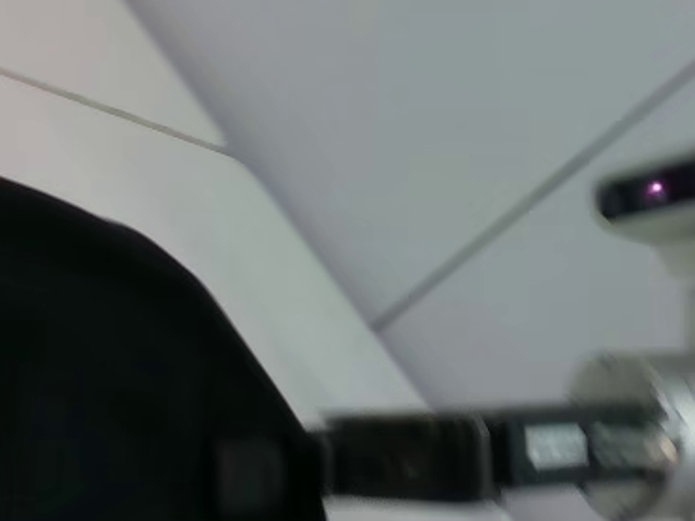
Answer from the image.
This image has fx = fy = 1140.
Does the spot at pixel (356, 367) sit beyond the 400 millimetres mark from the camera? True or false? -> true
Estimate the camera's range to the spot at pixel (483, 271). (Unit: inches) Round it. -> 32 inches
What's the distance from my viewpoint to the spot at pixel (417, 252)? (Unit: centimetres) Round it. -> 81 centimetres
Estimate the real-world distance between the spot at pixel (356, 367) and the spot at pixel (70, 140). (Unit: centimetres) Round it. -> 24 centimetres
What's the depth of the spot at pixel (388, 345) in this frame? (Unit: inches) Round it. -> 32 inches
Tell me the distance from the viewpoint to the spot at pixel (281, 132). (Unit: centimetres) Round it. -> 84 centimetres
